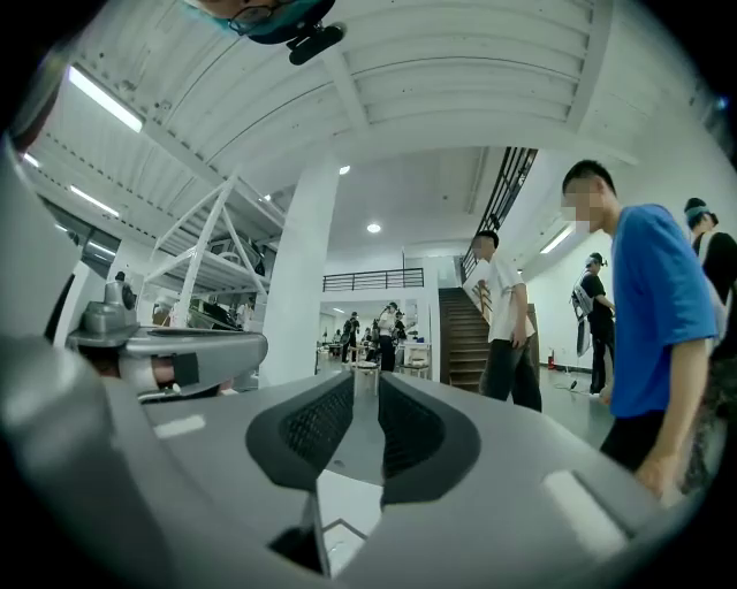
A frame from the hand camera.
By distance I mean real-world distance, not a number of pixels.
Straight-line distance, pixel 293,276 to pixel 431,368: 2.38 m.
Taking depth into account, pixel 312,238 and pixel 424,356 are 2.40 m apart.
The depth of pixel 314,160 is 1.24 m.
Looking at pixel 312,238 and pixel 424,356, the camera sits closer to pixel 312,238.
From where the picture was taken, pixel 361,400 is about 2.11 m away.
